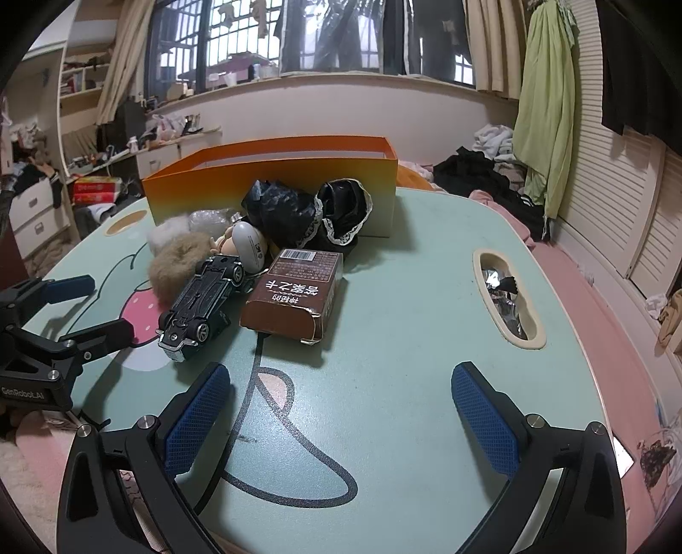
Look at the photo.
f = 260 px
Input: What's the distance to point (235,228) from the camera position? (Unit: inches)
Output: ~6.3 inches
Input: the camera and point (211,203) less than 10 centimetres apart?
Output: No
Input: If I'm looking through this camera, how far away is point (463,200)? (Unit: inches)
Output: ~11.6 inches
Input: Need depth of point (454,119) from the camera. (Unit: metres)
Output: ~1.113 metres
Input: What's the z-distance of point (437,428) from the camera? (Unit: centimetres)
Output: ~9.8 centimetres
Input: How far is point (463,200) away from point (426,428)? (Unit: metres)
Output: ~0.289 metres
